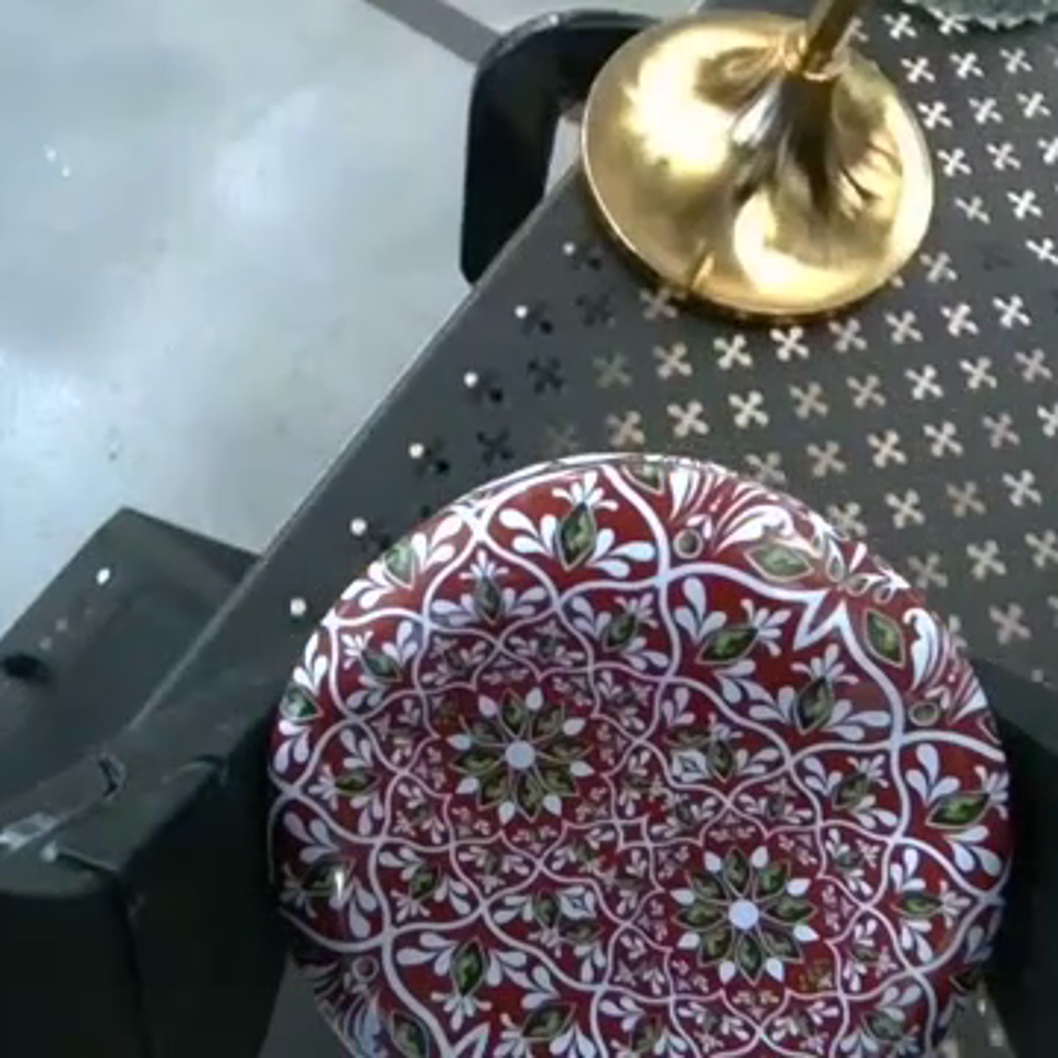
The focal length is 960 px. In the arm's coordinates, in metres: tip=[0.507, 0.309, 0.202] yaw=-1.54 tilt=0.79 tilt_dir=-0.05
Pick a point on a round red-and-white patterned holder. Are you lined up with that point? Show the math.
Round red-and-white patterned holder: at (645, 768)
Spot straight below the gripper: (620, 705)
Gap right in the image ≈ -0.003 m
Gap up in the image ≈ -0.014 m
Image right, in the arm's axes = (cos(yaw), sin(yaw)) = (cos(-1.54), sin(-1.54)) = (0.031, -1.000)
Image up, in the arm's axes = (-sin(yaw), cos(yaw)) = (1.000, 0.031)
Move = gap right × image right + gap up × image up = -0.003 × (0.031, -1.000) + (-0.014) × (1.000, 0.031) = (-0.014, 0.003) m
New position = tip + move = (0.507, 0.309) + (-0.014, 0.003) = (0.493, 0.312) m
Length of the move = √((-0.014)² + 0.003²) = 0.014 m
Lined up (within 0.02 m)? 0.014 < 0.02, so yes
